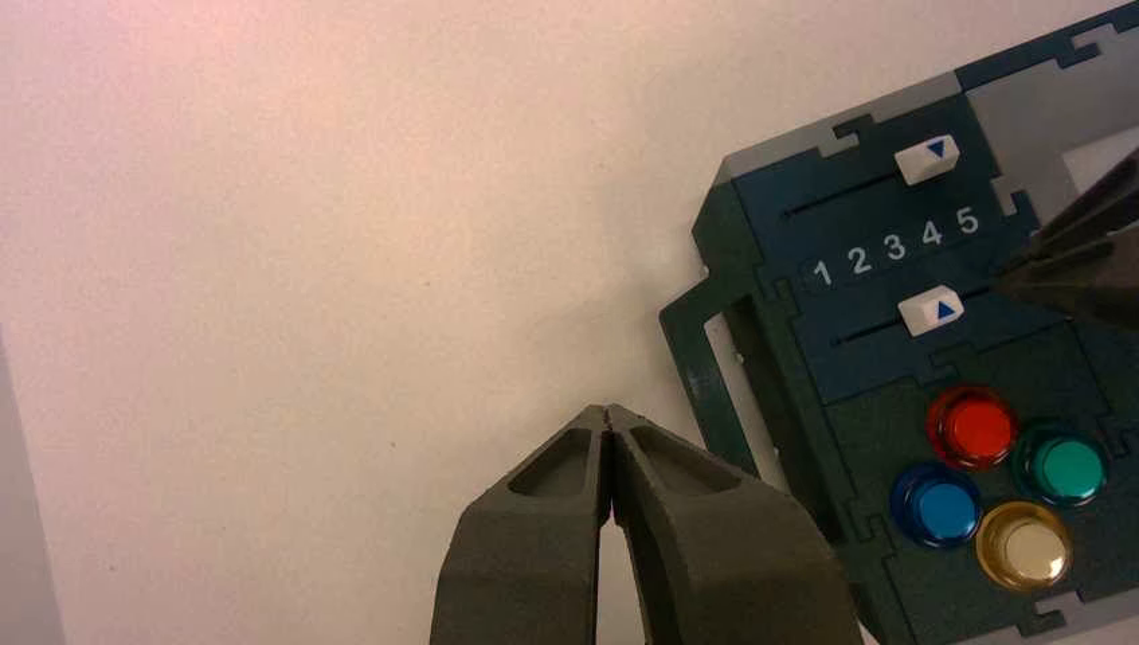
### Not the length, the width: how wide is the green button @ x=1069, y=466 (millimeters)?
23 millimeters wide.

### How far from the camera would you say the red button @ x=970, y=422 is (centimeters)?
21.6 centimeters from the camera.

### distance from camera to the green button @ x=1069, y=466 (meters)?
It's roughly 0.211 meters from the lens.

